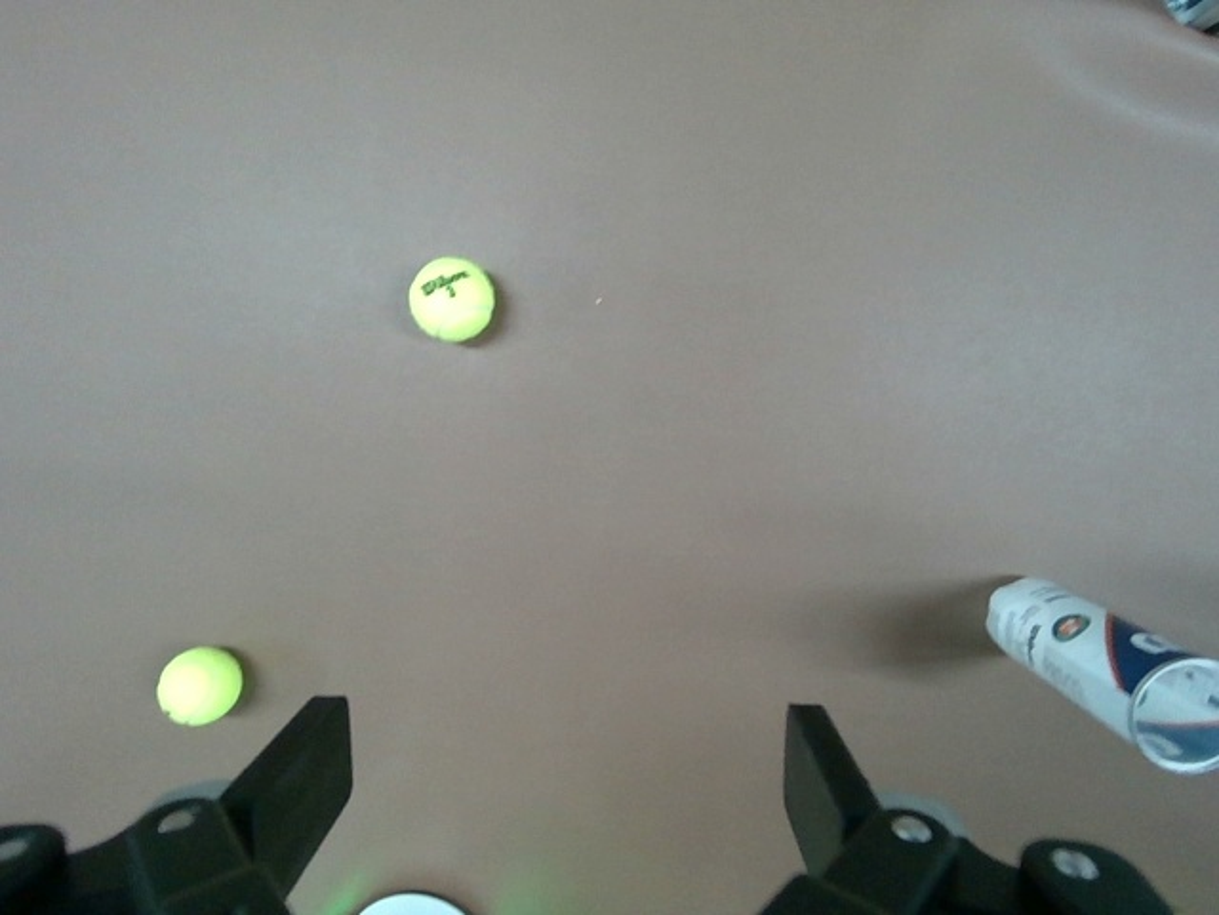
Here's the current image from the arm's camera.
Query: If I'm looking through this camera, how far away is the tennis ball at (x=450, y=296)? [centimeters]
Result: 59.1 cm.
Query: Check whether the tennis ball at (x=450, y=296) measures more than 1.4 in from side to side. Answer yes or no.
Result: Yes.
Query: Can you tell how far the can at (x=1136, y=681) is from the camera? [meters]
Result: 0.480 m.
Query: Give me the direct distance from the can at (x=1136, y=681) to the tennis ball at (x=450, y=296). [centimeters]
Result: 56.0 cm.
